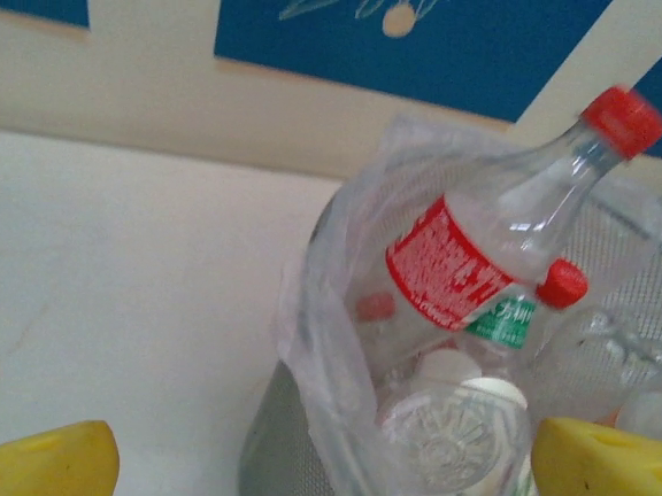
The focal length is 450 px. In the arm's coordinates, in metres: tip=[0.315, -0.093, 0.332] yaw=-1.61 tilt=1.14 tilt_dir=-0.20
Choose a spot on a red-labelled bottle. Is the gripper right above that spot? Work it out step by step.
Red-labelled bottle: at (466, 264)
Spot straight below the gripper: below the picture
Gap right in the picture ≈ 0.091 m
Gap up in the picture ≈ 0.109 m
Picture right, in the arm's axes = (cos(yaw), sin(yaw)) = (cos(-1.61), sin(-1.61)) = (-0.039, -0.999)
Picture up, in the arm's axes = (-sin(yaw), cos(yaw)) = (0.999, -0.039)
Move = gap right * picture right + gap up * picture up = 0.091 * (-0.039, -0.999) + 0.109 * (0.999, -0.039) = (0.105, -0.095) m
New position = tip + move = (0.315, -0.093) + (0.105, -0.095) = (0.420, -0.188) m
Distance to move = sqrt(0.105^2 + (-0.095)^2) = 0.142 m
Lined up (within 0.02 m)? 0.142 >= 0.02, so no
